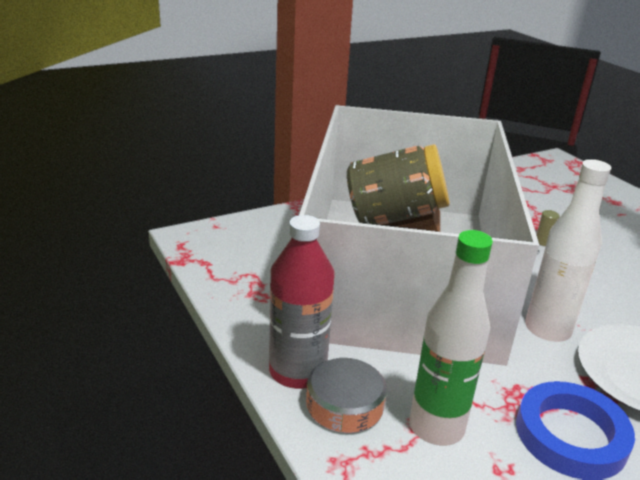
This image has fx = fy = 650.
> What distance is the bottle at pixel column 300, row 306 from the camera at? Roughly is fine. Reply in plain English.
The image puts the bottle at pixel column 300, row 306 at a depth of 665 mm.
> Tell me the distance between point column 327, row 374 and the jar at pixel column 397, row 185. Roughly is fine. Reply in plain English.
The straight-line distance between point column 327, row 374 and the jar at pixel column 397, row 185 is 233 mm.
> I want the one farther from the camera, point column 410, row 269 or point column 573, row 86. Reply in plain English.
Out of point column 410, row 269 and point column 573, row 86, the one further from the camera is point column 573, row 86.
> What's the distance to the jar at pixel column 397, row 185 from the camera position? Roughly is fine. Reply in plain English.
The camera sees the jar at pixel column 397, row 185 at a depth of 759 mm.
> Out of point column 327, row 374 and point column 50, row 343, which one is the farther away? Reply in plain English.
Of point column 327, row 374 and point column 50, row 343, the one farther from the camera is point column 50, row 343.
